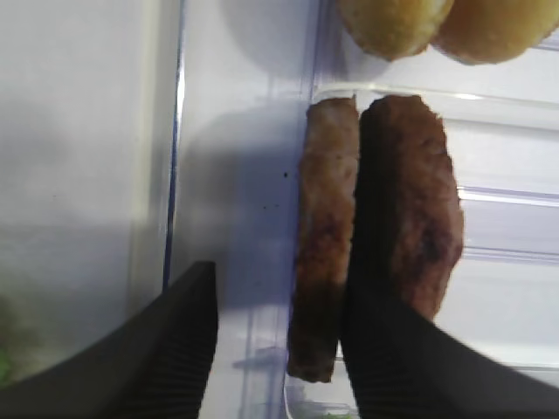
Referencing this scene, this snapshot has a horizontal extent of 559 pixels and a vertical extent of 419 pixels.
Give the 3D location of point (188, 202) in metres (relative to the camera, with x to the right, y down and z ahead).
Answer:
(-0.043, 0.003, 0.195)

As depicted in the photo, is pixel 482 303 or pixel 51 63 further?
pixel 482 303

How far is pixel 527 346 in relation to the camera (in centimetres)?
21.4

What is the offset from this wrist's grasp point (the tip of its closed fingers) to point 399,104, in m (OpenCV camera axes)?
(0.035, -0.052, 0.003)

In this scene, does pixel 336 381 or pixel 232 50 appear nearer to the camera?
pixel 232 50

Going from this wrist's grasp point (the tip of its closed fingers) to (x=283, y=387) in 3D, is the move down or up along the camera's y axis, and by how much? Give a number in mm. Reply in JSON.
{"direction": "down", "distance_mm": 68}

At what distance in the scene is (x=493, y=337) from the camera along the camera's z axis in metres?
0.213

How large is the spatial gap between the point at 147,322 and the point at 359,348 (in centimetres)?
4.8

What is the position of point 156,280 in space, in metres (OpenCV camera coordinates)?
(-0.057, 0.039, 0.197)

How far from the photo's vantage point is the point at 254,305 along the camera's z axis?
203 mm

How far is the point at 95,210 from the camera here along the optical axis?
19.0 cm

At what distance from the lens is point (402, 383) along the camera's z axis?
0.069 m

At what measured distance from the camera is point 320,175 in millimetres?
107

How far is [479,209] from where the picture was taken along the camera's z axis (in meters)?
0.204

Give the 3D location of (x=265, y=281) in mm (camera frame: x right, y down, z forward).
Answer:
(-8, 40, 202)

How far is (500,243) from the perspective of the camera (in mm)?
207

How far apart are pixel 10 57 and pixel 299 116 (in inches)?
4.86

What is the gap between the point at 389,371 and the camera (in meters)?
0.076

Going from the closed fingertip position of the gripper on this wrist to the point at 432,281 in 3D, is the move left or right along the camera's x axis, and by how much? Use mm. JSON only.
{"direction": "right", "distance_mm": 38}

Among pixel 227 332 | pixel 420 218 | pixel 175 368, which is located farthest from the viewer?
pixel 227 332

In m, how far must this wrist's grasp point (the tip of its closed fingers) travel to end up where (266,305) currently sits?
0.086

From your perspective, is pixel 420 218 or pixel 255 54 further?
pixel 255 54

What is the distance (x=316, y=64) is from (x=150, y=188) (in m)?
0.093

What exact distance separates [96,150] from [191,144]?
0.041m

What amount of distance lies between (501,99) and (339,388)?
15.8 cm

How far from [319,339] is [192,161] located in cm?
10.7

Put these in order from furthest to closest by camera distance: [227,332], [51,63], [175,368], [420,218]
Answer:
[227,332], [51,63], [420,218], [175,368]
